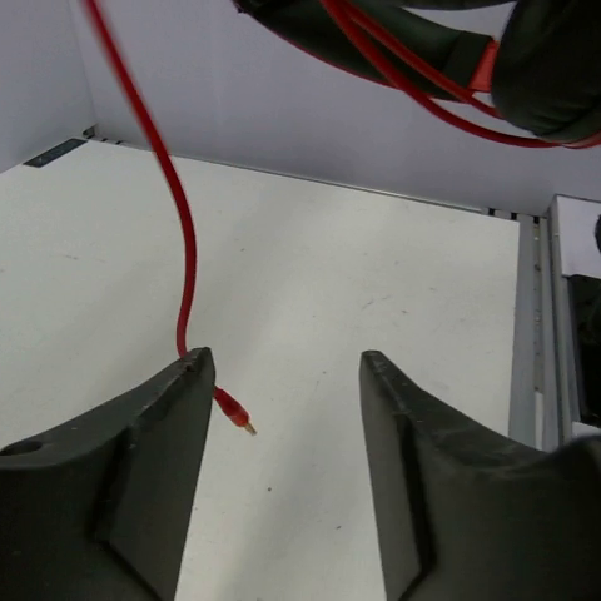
[INFO] the headphones at (582, 74) left/right of gripper: right
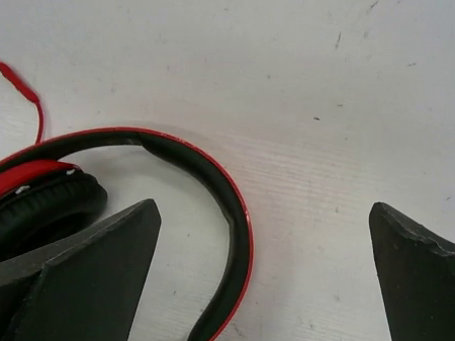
[INFO] the headphones at (33, 199) left/right of gripper: left
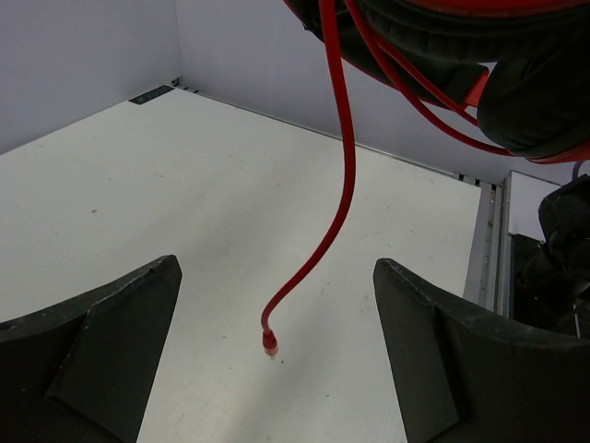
[INFO] the headphones at (531, 101) left/right of gripper: right
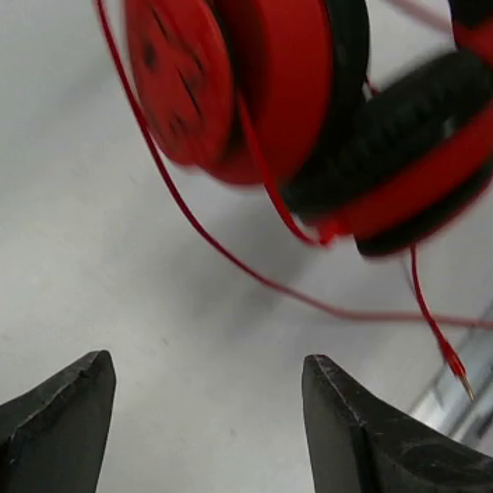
[INFO] the headphones at (250, 53) left/right of gripper: right
